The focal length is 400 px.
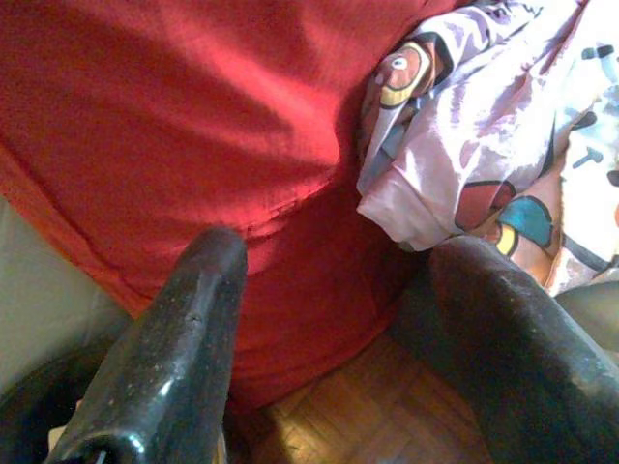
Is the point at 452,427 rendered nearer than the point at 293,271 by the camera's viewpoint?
No

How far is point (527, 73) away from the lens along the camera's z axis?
13.70 inches

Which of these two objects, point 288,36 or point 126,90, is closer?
point 126,90

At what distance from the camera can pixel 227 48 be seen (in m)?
0.172

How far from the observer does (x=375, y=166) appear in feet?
1.252

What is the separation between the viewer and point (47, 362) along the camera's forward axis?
48.2cm

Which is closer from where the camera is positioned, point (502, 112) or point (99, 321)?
point (502, 112)

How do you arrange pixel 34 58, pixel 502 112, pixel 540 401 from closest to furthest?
pixel 540 401 < pixel 34 58 < pixel 502 112

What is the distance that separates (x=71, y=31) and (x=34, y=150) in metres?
0.068

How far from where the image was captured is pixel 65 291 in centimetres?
44.7

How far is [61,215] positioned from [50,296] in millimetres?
269

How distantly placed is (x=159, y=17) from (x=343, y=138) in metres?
0.224

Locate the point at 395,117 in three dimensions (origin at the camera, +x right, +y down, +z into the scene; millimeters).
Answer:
(74, -97, 332)

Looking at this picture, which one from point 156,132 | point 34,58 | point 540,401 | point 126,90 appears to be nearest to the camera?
point 540,401

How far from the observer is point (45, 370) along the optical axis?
1.549 ft

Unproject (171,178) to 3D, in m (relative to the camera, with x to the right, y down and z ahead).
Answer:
(-0.079, -0.030, 0.226)

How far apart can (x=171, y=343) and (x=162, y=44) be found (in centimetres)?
13.4

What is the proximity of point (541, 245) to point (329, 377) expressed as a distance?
481 mm

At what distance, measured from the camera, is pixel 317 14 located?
19.5 centimetres

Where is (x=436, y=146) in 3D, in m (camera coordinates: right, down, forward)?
(0.111, -0.073, 0.335)

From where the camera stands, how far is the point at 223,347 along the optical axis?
7.5 centimetres

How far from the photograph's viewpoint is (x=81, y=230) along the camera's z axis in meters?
0.241

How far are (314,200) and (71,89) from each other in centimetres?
24.4
